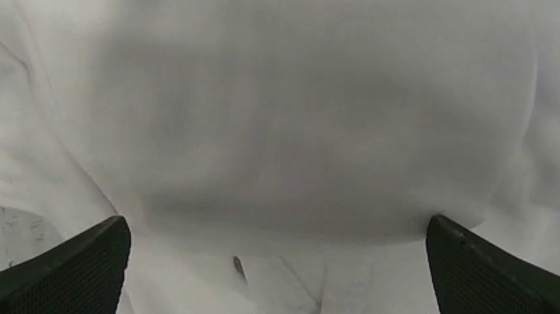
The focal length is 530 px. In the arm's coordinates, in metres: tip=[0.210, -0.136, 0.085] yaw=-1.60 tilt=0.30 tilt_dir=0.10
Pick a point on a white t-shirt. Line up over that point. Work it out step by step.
White t-shirt: at (294, 57)
Where the gripper would land: (277, 210)
Gap right in the image: about 0.005 m
Gap up in the image: about 0.046 m
Image right, in the arm's axes = (cos(yaw), sin(yaw)) = (cos(-1.60), sin(-1.60)) = (-0.029, -1.000)
Image up, in the arm's axes = (-sin(yaw), cos(yaw)) = (1.000, -0.029)
Move = gap right * image right + gap up * image up = 0.005 * (-0.029, -1.000) + 0.046 * (1.000, -0.029) = (0.046, -0.006) m
Goal = tip + move = (0.210, -0.136) + (0.046, -0.006) = (0.256, -0.142) m
Length of the move = sqrt(0.046^2 + (-0.006)^2) = 0.046 m
Lined up before moving (within 0.02 m)? 0.046 >= 0.02, so no
